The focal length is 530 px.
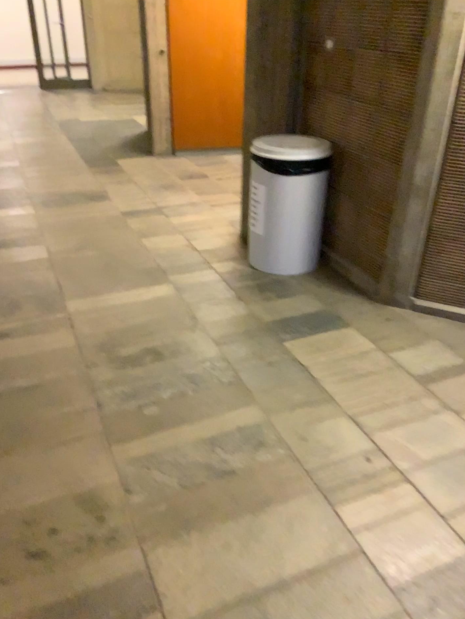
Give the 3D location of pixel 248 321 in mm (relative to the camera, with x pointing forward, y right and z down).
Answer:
(2720, 83, 62)

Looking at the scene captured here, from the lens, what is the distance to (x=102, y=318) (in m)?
2.73

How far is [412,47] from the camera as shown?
240cm

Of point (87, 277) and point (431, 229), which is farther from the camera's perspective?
point (87, 277)

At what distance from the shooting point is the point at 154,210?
13.8 feet

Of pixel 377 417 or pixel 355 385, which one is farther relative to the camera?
pixel 355 385

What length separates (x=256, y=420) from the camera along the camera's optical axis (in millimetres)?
2068

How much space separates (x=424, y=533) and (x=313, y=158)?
1.94 meters

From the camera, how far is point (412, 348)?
252 centimetres

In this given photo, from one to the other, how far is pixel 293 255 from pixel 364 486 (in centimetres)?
158

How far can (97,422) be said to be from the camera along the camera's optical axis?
2051mm

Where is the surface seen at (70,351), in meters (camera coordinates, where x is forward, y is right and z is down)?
(2.48, -0.76, 0.20)

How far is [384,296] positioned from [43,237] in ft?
7.68

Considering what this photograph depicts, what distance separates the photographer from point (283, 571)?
151 cm

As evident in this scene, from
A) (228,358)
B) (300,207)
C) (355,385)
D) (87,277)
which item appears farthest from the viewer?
(87,277)

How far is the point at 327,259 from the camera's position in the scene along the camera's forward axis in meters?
3.30

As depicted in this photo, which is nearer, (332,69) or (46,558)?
(46,558)

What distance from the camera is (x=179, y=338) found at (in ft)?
8.44

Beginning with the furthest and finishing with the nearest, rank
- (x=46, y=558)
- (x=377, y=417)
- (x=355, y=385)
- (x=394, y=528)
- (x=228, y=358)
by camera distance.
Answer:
(x=228, y=358), (x=355, y=385), (x=377, y=417), (x=394, y=528), (x=46, y=558)

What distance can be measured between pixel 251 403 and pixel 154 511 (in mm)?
633

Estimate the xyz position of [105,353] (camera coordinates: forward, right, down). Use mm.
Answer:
(2461, -591, 205)

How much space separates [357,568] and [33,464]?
3.68ft

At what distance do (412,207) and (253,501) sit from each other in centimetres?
162
